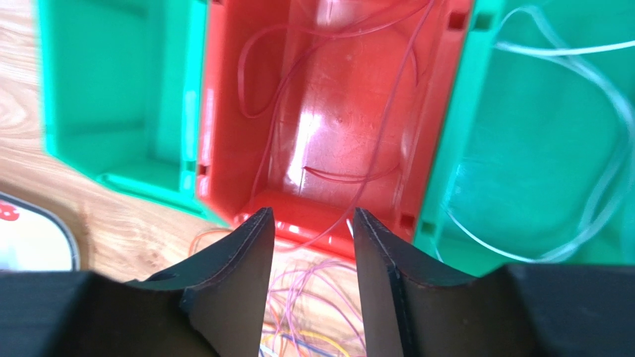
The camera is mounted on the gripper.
Prompt: Should the camera swing left or right to bring the green bin at (534,132) toward the centre of the view?
A) right
B) left
Response: A) right

Prompt: Is the strip of image to the left of the green bin at (534,132) narrower than the strip to its right?
A) yes
B) no
Response: B) no

